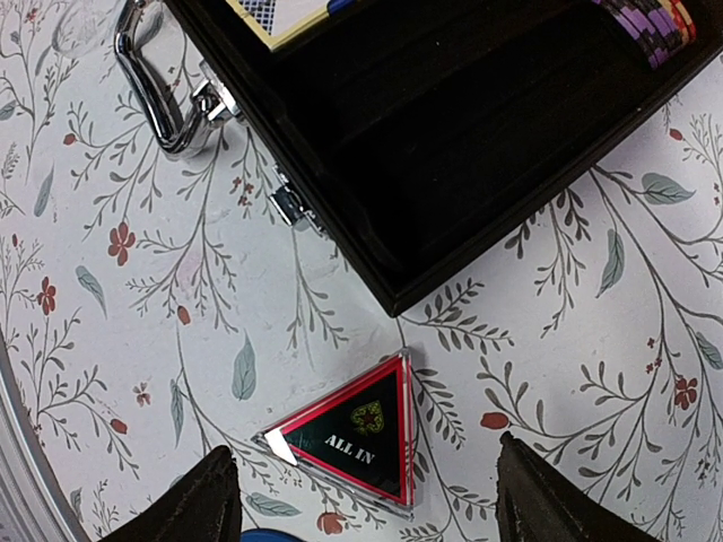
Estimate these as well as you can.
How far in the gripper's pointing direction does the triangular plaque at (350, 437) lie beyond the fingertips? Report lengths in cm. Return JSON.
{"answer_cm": 3.2}
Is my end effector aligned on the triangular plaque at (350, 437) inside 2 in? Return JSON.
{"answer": true}
